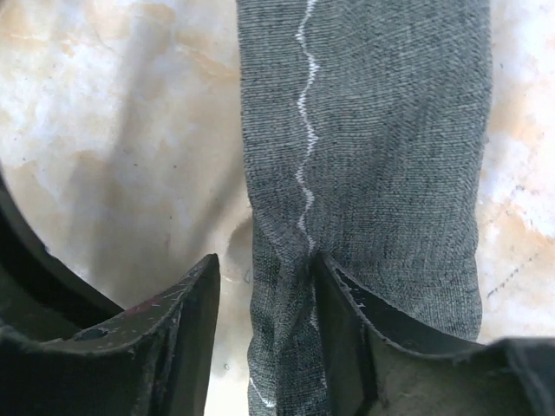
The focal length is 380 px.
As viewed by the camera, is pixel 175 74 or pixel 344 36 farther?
pixel 175 74

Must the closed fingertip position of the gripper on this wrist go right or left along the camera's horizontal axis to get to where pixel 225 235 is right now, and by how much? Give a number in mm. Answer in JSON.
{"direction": "left", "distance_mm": 18}

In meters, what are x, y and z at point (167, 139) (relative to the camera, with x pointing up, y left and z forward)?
(0.029, 0.046, 0.158)

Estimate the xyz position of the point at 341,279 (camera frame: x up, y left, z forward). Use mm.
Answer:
(-22, -19, 114)

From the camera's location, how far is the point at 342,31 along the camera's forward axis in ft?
0.433

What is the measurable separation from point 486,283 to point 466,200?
37 millimetres

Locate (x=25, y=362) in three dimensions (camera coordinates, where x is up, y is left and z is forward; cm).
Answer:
(-1.6, 2.6, 3.8)

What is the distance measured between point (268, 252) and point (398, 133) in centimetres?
6.5

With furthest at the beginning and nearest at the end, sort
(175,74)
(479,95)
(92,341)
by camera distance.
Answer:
1. (175,74)
2. (479,95)
3. (92,341)

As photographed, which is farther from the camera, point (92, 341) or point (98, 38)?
point (98, 38)

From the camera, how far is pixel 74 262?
178 mm

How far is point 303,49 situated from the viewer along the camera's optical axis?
5.30 inches

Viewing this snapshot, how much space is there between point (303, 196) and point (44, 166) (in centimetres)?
12.2

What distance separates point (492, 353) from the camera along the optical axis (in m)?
0.037

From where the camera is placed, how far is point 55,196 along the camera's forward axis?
173 mm

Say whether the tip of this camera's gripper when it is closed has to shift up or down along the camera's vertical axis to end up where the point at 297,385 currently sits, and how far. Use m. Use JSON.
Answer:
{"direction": "down", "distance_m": 0.050}

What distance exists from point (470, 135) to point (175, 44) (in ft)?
0.383

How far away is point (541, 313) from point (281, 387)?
0.347ft

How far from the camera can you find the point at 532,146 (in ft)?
0.437

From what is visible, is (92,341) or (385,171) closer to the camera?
(92,341)

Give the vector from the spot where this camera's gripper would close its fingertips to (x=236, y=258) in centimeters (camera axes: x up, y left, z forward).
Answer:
(0.0, 1.4, 1.3)

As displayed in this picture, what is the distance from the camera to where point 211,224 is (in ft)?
0.530

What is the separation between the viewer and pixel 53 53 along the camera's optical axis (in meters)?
0.160

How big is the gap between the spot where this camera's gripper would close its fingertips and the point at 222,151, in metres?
0.049

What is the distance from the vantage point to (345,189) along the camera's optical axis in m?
0.139

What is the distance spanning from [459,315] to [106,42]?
179 millimetres

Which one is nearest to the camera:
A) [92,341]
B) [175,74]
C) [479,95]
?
[92,341]
